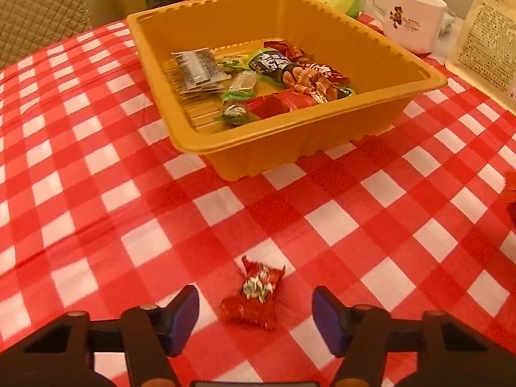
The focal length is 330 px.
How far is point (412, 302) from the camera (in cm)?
18.4
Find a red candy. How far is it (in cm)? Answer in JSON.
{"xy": [250, 306], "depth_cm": 17.1}
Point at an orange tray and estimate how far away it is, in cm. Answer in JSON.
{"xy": [228, 24], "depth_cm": 36.0}
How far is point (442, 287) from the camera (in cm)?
18.8
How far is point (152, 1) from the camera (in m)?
1.032
